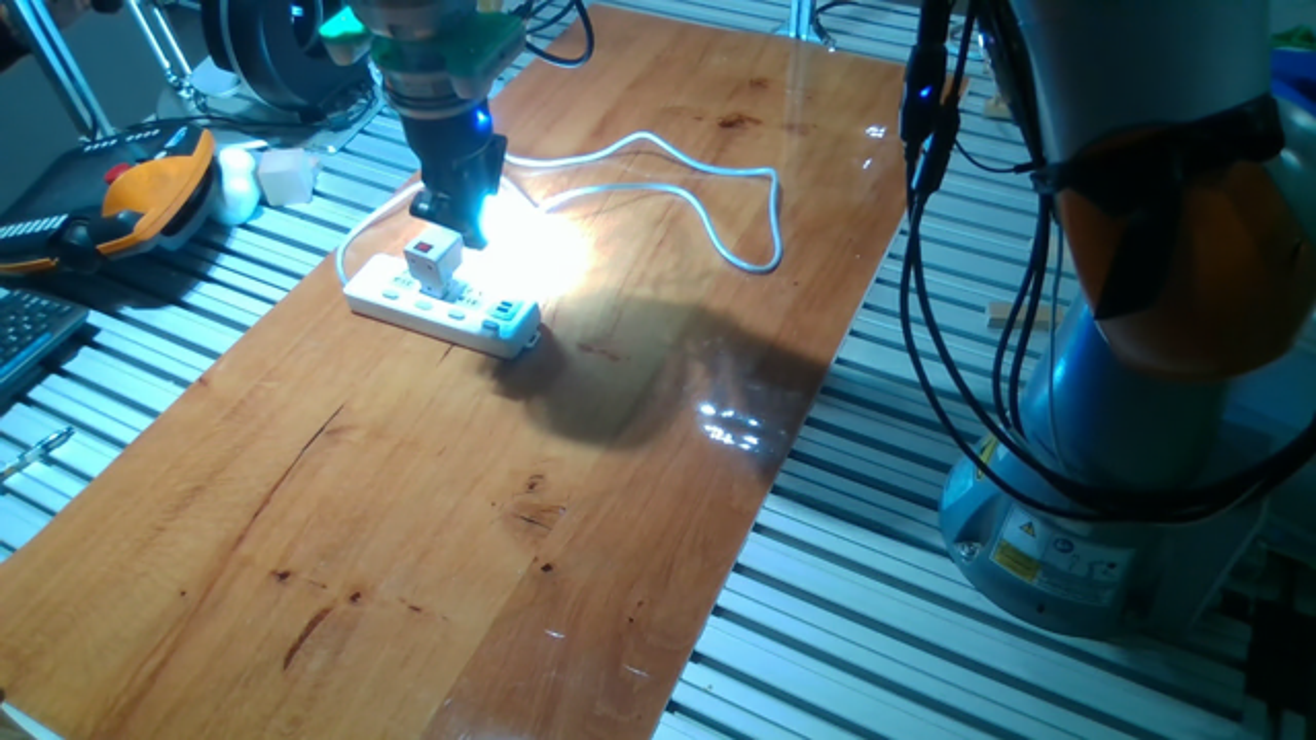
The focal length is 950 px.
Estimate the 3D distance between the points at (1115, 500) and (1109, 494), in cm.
0.7
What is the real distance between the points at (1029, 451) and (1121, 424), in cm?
6.8
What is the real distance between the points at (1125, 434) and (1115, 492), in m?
0.041
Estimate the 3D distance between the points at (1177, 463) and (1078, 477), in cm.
6.3
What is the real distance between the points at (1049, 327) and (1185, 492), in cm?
14.6
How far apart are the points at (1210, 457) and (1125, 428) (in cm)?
5.9
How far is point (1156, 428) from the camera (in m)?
0.648
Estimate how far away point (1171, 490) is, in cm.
65.1
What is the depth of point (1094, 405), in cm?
66.3
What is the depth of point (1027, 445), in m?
0.698
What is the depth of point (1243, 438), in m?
0.659
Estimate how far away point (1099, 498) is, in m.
0.669
